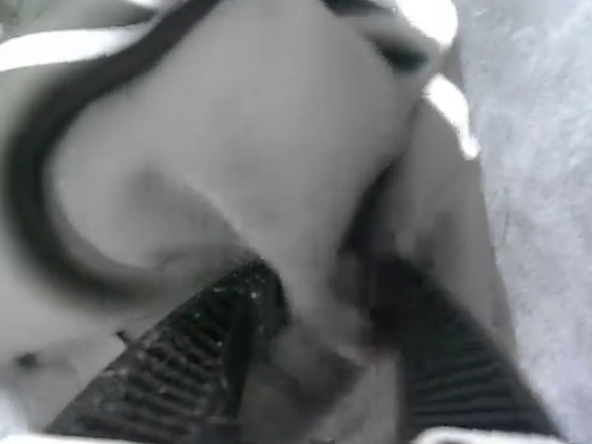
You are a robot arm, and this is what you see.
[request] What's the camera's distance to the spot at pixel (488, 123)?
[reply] 131 mm
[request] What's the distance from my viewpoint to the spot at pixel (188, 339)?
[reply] 105 mm
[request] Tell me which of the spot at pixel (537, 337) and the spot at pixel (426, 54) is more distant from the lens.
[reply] The spot at pixel (537, 337)
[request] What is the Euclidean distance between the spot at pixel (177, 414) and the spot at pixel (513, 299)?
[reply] 103 mm
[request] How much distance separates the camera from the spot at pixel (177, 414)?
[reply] 87 mm
